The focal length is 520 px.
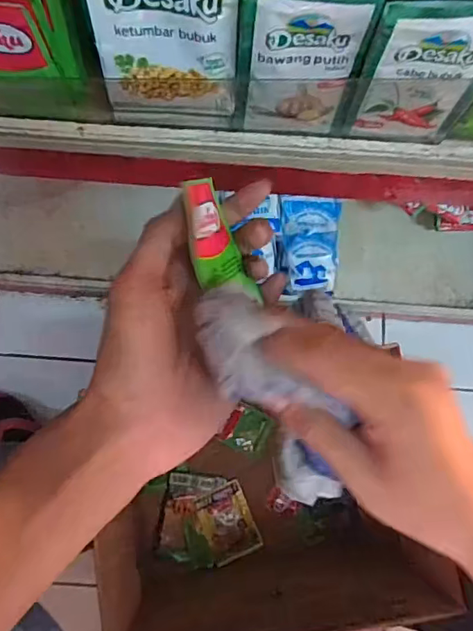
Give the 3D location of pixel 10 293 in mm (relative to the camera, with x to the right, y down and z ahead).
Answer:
(-354, -35, 808)

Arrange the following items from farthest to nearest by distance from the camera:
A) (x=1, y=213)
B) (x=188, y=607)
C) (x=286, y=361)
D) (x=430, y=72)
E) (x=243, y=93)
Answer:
1. (x=1, y=213)
2. (x=188, y=607)
3. (x=243, y=93)
4. (x=430, y=72)
5. (x=286, y=361)

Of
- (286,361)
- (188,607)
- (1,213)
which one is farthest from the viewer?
(1,213)

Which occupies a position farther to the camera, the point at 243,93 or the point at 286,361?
the point at 243,93

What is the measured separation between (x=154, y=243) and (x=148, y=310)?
3.7 cm

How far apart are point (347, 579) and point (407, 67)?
65.1cm

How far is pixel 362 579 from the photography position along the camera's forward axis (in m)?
0.70

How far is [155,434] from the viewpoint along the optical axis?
24.8 cm

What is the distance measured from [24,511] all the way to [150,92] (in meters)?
0.23

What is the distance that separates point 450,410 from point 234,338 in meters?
0.11

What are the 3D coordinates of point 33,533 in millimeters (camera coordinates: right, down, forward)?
(-90, 96, 235)

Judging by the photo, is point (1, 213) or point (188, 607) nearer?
point (188, 607)

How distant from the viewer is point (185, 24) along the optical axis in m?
0.26

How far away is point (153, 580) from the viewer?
0.70 m

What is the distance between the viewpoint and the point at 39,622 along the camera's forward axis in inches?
13.86

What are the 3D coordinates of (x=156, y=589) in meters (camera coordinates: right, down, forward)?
(-0.105, 0.357, 0.699)

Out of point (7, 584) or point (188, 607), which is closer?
point (7, 584)

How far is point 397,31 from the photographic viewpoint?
0.781 feet

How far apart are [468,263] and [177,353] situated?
61.3cm

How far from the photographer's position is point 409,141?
1.074 ft

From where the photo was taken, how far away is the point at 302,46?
25.7cm

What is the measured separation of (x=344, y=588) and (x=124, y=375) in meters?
0.60

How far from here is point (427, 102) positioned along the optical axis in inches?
11.23
